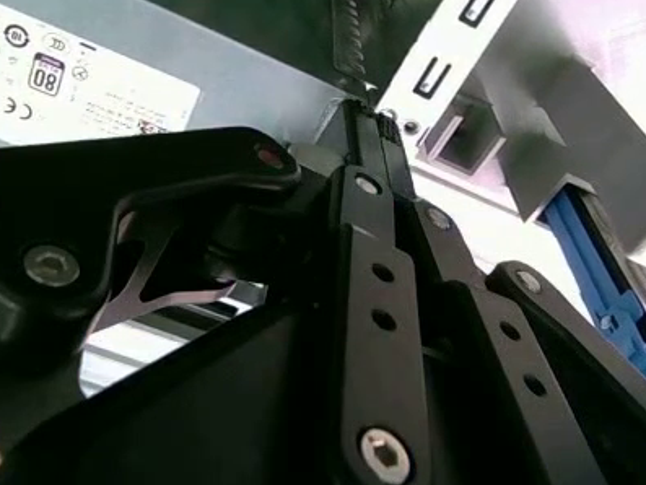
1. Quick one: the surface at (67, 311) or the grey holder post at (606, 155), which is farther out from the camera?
The grey holder post at (606, 155)
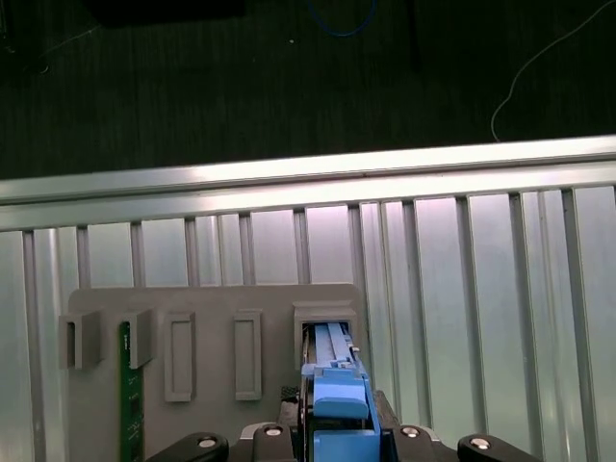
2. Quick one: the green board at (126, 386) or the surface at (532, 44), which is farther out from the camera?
The surface at (532, 44)
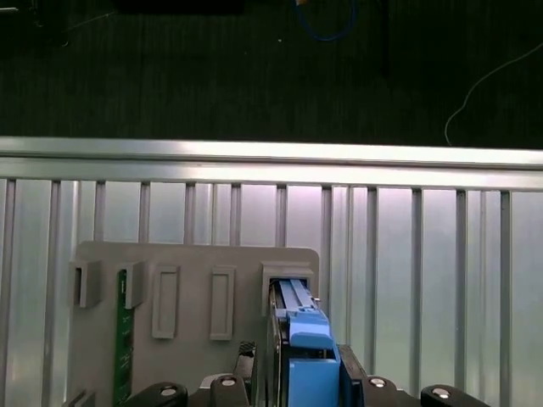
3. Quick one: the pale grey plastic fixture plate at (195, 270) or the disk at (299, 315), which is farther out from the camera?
The pale grey plastic fixture plate
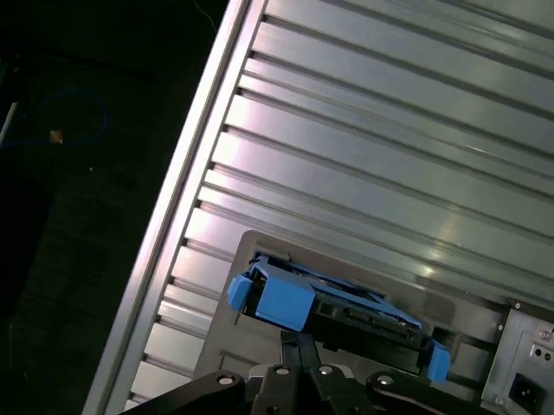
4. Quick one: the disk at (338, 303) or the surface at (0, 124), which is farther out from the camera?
The surface at (0, 124)
